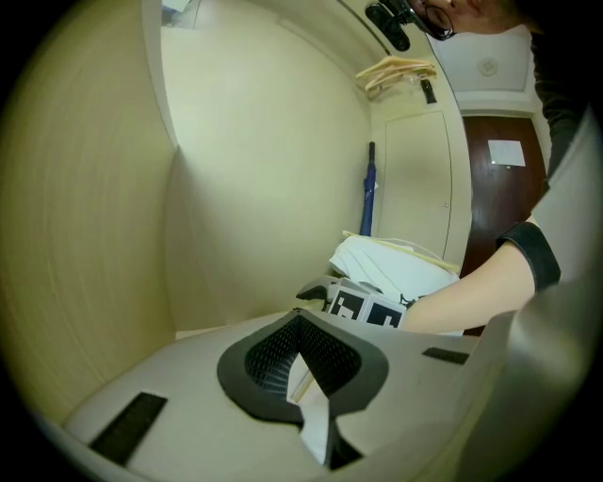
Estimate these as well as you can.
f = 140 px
what is distance between the point at <237, 299> and the point at <344, 360>
A. 67.9 centimeters B. 48.4 centimeters
B
Which is the closer of the two, the point at <344, 360> or the point at <350, 253>?
A. the point at <350, 253> B. the point at <344, 360>
B
closest to cam between the point at <307, 337> and the point at <213, 284>?
A. the point at <307, 337> B. the point at <213, 284>
A
Of the point at <237, 299> and the point at <414, 262>, which has the smaller depth?
A. the point at <237, 299> B. the point at <414, 262>
B
Compute the depth of the point at <258, 212> in camera coordinates.
A. 153.2 centimeters B. 44.4 centimeters C. 67.1 centimeters D. 101.4 centimeters
B
